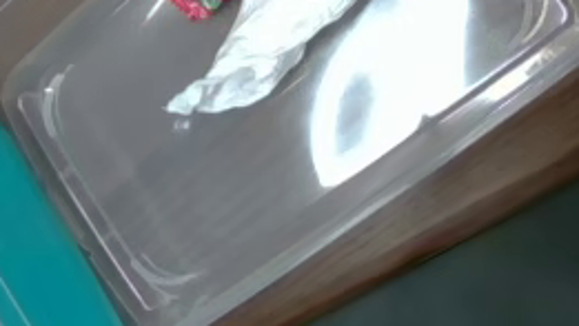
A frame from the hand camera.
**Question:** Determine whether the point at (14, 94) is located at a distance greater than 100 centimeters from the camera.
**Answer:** No.

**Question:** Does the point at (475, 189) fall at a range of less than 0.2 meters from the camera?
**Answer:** No.

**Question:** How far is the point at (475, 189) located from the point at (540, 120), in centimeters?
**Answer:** Approximately 5 centimeters.

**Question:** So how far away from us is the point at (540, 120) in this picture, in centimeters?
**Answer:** Approximately 37 centimeters.

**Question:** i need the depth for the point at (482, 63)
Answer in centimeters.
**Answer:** Approximately 37 centimeters.

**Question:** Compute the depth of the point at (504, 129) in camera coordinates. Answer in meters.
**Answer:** Approximately 0.38 meters.

